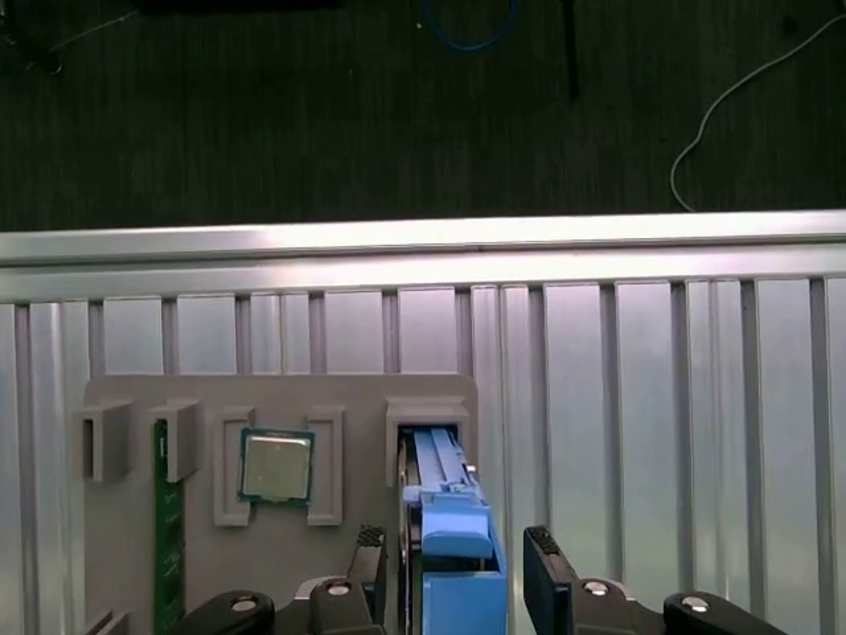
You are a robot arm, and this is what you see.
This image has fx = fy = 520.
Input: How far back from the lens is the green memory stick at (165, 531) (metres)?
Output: Roughly 0.252 metres.
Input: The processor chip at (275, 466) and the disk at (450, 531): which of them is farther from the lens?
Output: I'd go with the processor chip.
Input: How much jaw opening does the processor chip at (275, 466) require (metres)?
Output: About 0.035 metres, judging by the image.
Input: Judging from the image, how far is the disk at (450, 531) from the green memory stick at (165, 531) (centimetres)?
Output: About 18.7 centimetres, straight-line.
